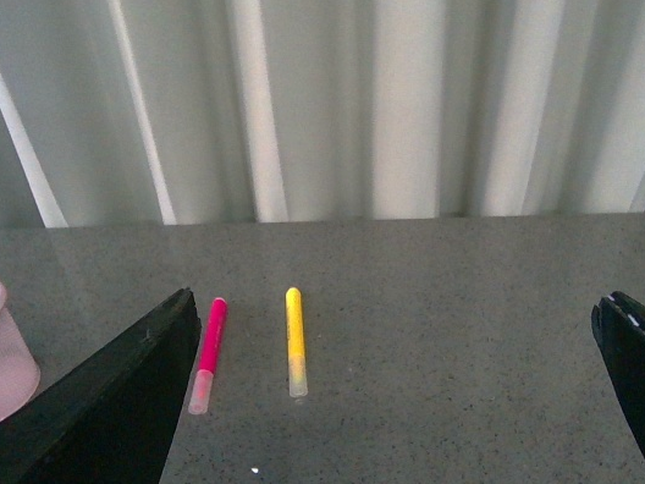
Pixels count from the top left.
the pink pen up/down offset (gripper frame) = down: 0.281 meters
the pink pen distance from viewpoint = 0.454 meters
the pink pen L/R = left
